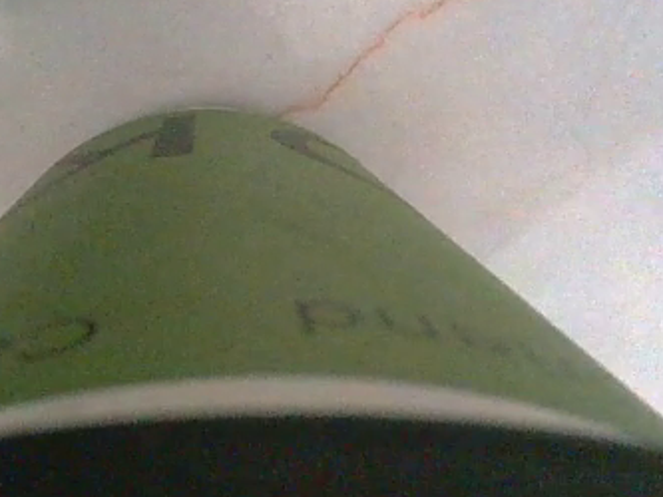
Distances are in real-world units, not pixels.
* **Distance (pixel (156, 20), pixel (14, 140)):** 0.028 meters
* **straight-line distance the takeout coffee at pixel (212, 275) to pixel (48, 265):** 0.018 meters
* **depth difference (pixel (156, 20) farther than the takeout coffee at pixel (212, 275)):** 0.049 meters
* **larger camera distance pixel (297, 94) or pixel (54, 309):** pixel (297, 94)
* **pixel (48, 265) vs pixel (14, 140) farther:** pixel (14, 140)
